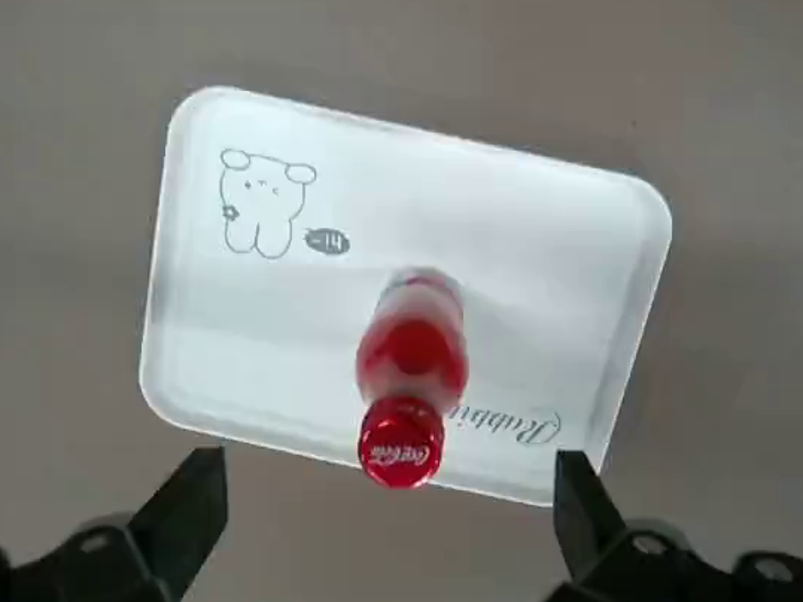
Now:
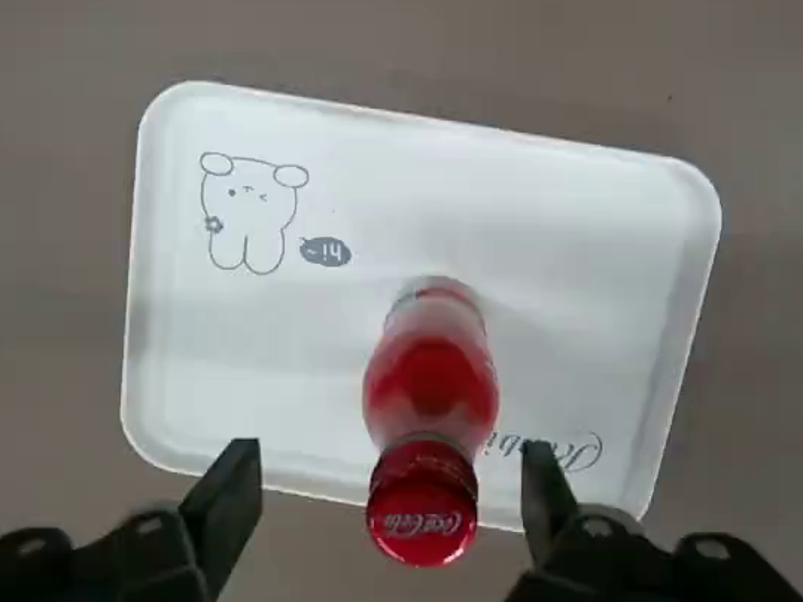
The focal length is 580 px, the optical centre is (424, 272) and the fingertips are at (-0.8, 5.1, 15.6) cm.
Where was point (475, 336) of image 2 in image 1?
[453, 320]
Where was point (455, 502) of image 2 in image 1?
[425, 441]
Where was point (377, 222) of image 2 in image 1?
[376, 218]
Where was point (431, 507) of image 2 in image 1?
[407, 444]
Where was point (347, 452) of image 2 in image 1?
[337, 418]
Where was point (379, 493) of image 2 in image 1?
[367, 435]
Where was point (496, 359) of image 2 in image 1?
[470, 343]
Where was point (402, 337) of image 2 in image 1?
[391, 318]
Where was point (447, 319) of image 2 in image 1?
[430, 305]
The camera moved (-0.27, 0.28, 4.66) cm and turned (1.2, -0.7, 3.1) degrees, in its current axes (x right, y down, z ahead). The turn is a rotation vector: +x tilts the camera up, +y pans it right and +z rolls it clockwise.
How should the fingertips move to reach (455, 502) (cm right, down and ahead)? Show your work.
Match in image 1: (425, 441)
Lens distortion: small
Corrected for the turn = (425, 441) rotated by (-1.2, 0.7, -3.1) degrees = (442, 454)
Parallax in y = 454 - 502 = -48 px
Pixels from centre = 454 - 272 = 182 px
Depth = (focal length · move down - pixels from centre · move ahead) / parallax = (580 · 0.28 - 182 · 4.66) / (-48) = (162.4 - 848.12) / (-48) = -685.72 / (-48) = 14.3 cm
Right of the camera = (x - centre x) · depth / focal length = (455 - 424) · 14.3 / 580 = 0.8 cm
Down from the camera = (y - centre y) · depth / focal length = (502 - 272) · 14.3 / 580 = 5.7 cm
Offset = (right, down, depth) - fingertips = (0.8, 5.7, 14.3) - (-0.8, 5.1, 15.6) = (1.6, 0.6, -1.3) cm
Between the fingers? yes
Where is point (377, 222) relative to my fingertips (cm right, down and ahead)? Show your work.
Match in image 1: (376, 218)
Lens distortion: small
Corrected for the turn = (376, 218) rotated by (-1.2, 0.7, -3.1) degrees = (381, 233)
Parallax in y = 233 - 222 = 11 px
Pixels from centre = 233 - 272 = -39 px
Depth = (focal length · move down - pixels from centre · move ahead) / parallax = (580 · 0.28 - (-39) · 4.66) / 11 = (162.4 - (-181.74)) / 11 = 344.14 / 11 = 31.3 cm
Right of the camera = (x - centre x) · depth / focal length = (377 - 424) · 31.3 / 580 = -2.5 cm
Down from the camera = (y - centre y) · depth / focal length = (222 - 272) · 31.3 / 580 = -2.7 cm
Offset = (right, down, depth) - fingertips = (-2.5, -2.7, 31.3) - (-0.8, 5.1, 15.6) = (-1.7, -7.8, 15.7) cm
Between the fingers? no
